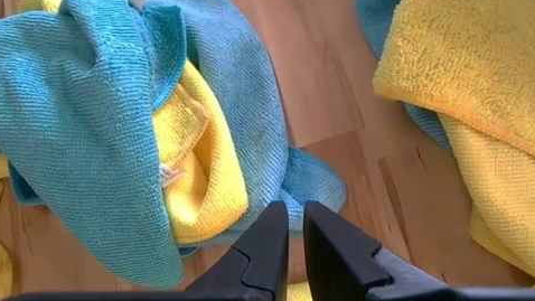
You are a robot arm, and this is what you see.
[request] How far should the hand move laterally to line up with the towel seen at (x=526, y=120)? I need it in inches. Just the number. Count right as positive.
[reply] 4.3
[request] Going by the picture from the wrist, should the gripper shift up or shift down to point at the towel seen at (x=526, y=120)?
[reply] up
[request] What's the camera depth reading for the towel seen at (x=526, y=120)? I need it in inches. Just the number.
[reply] 6.6
